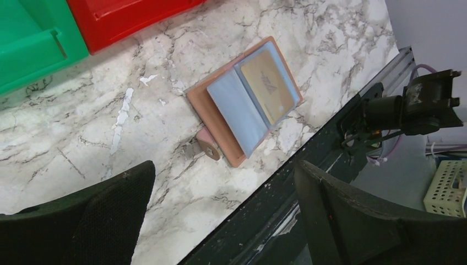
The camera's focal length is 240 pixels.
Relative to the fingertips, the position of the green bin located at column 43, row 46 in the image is higher.
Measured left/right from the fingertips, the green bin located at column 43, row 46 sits 116 mm left.
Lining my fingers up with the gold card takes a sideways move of 42 mm right.
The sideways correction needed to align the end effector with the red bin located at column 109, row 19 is 85 mm left.
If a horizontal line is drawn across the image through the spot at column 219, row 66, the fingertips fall below it.
